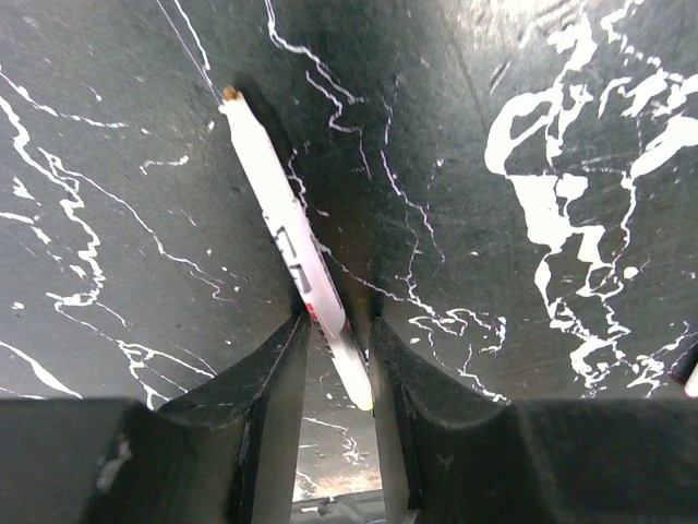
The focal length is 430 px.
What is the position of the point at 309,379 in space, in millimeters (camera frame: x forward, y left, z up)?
(173, 13, -46)

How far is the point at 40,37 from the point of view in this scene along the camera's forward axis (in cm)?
8.5

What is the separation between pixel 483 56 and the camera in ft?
0.29

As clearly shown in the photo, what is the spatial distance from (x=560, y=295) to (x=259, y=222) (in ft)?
0.32

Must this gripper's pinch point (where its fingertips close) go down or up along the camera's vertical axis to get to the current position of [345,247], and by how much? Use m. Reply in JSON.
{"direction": "up", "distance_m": 0.024}

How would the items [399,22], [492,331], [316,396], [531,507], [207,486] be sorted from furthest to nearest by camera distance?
[316,396]
[492,331]
[399,22]
[207,486]
[531,507]

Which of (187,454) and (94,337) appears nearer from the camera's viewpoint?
(187,454)

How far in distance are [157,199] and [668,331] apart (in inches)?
6.90

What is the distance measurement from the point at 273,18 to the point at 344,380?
121 mm

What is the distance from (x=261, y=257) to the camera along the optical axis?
127 mm

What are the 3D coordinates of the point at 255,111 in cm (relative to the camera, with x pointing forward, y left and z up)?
(9.6, 1.9, 3.4)

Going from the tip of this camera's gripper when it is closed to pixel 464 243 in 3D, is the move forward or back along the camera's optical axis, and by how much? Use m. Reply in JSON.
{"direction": "back", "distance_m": 0.026}

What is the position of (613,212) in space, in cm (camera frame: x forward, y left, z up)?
(11.5, -7.4, 1.4)

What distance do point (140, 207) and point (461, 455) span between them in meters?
0.10

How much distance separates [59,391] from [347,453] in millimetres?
138

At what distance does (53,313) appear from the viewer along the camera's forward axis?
0.476ft

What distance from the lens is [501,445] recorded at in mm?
34

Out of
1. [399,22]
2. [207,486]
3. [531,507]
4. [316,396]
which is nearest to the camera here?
[531,507]

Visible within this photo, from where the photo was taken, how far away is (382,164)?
0.10 m

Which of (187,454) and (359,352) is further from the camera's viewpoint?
(359,352)

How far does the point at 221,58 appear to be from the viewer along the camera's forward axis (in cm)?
8.8

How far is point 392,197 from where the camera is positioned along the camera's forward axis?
0.368ft

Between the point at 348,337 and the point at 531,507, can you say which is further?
the point at 348,337

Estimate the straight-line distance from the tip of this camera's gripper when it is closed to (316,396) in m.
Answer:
0.05

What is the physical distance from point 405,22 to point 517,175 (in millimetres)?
47

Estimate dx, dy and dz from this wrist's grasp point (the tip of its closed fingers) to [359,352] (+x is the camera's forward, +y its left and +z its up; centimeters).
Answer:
(0.5, -0.8, -1.2)

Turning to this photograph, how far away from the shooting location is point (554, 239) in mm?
122
